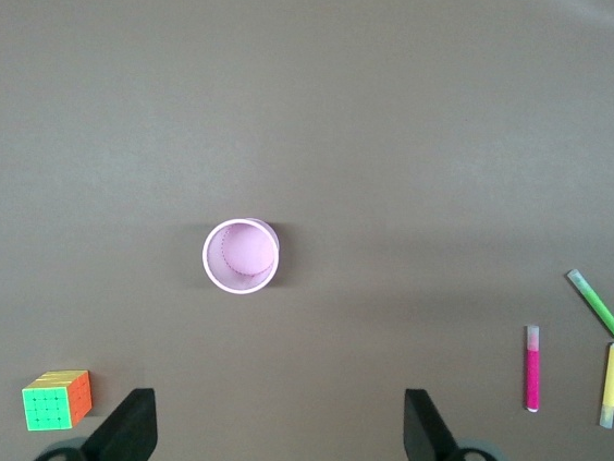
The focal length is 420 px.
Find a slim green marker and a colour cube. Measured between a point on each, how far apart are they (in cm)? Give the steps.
Slim green marker: at (580, 283), depth ≈ 60.9 cm
Colour cube: at (58, 398), depth ≈ 56.3 cm
Difference in the image plane ≈ 74.8 cm
Depth difference = 60.9 - 56.3 = 4.6 cm
Distance = sqrt(difference in the image plane^2 + depth difference^2) = sqrt(74.8^2 + 4.6^2) = 74.9 cm
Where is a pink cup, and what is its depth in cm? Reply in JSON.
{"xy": [242, 249], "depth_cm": 59.0}
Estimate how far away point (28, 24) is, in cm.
55.3
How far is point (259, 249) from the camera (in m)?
0.590
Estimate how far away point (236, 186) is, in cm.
58.7
